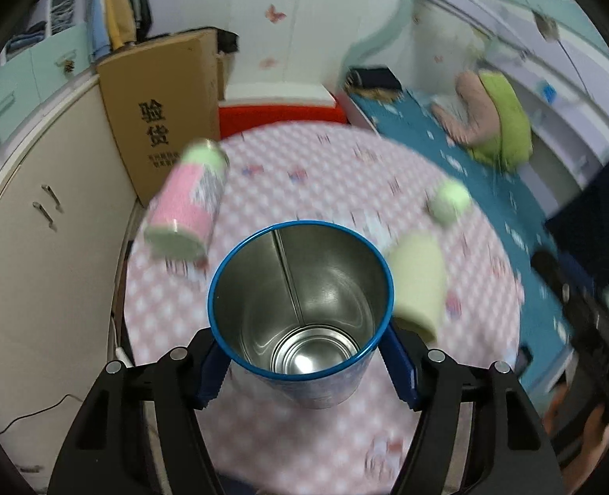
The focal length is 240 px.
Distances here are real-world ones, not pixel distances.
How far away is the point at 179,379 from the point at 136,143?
3.682 feet

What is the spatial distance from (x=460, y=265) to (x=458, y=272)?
0.016 meters

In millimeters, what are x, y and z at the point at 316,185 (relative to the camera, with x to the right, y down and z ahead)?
(17, -88, 335)

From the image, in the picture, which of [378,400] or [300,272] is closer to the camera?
[300,272]

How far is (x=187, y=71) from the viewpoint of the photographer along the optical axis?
24.05 inches

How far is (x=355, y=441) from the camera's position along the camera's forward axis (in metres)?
0.166

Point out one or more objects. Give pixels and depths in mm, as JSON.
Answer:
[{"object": "blue cup", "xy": [301, 305], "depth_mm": 138}, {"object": "counter", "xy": [345, 179], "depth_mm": 351}]

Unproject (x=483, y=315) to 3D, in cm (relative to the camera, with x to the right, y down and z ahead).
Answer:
(24.2, 9.2, 25.3)

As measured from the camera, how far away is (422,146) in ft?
3.396

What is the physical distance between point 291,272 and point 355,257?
36mm

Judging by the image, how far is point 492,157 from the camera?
1046mm

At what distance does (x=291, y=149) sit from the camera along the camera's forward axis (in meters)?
0.375

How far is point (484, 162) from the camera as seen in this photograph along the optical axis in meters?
1.099

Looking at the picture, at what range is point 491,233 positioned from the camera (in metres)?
0.344

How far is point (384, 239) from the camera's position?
29.8 cm

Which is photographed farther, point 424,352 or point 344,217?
point 344,217

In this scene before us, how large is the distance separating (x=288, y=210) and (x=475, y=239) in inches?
12.02

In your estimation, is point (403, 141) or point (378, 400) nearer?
point (378, 400)
